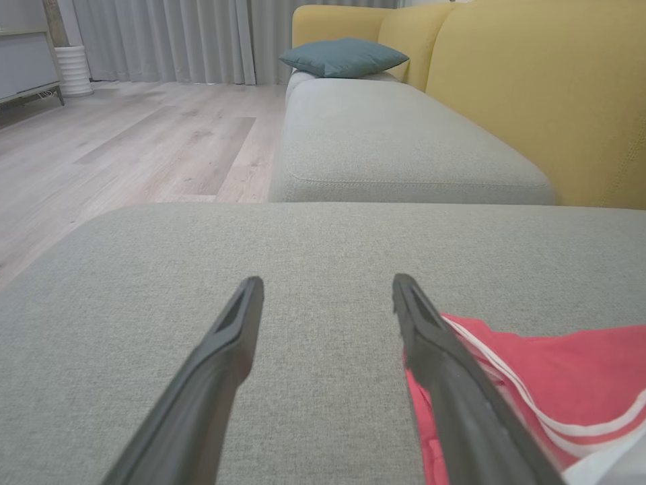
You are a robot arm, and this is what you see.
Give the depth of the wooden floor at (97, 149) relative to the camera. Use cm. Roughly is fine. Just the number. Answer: 166
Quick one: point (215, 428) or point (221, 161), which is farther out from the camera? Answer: point (221, 161)
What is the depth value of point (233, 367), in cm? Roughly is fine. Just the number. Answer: 8
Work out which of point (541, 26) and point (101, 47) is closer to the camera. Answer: point (541, 26)
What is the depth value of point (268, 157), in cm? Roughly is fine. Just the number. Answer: 163
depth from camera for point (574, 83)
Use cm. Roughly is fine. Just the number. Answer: 65
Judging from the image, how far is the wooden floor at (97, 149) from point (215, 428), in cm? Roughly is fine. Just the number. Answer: 201
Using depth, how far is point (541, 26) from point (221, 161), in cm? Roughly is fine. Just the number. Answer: 129
